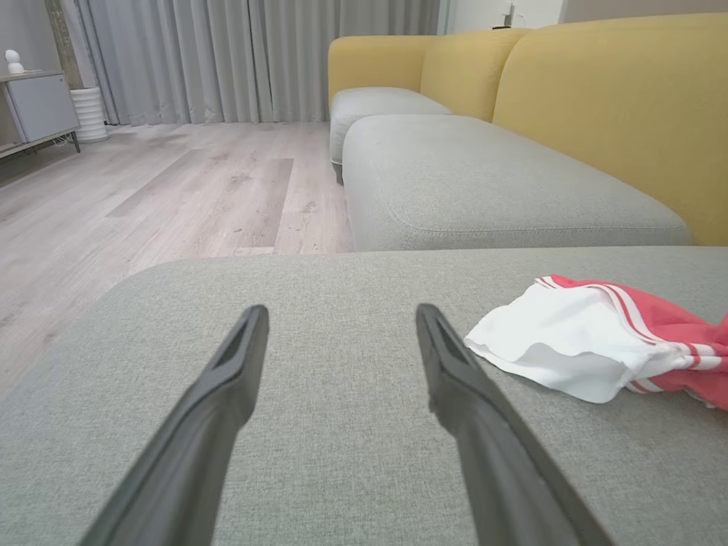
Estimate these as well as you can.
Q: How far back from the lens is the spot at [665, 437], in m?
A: 0.229 m.
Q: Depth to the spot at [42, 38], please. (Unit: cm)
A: 239.0 cm.
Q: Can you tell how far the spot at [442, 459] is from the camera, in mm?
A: 214 mm.
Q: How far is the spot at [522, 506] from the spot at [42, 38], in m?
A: 3.653 m.
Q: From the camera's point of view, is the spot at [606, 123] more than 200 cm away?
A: No.
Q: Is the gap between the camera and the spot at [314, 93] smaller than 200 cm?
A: No.
